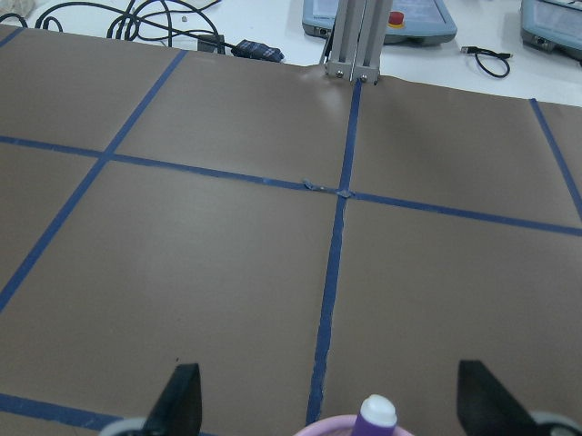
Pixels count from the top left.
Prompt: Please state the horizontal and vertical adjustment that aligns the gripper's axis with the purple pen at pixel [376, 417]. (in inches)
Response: 0.8 in to the right and 1.0 in down.

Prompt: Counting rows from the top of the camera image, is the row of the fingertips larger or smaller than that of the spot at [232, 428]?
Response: Smaller.

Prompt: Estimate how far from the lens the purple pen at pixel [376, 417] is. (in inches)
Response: 6.8 in.

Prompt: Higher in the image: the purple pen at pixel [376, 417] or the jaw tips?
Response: The jaw tips.

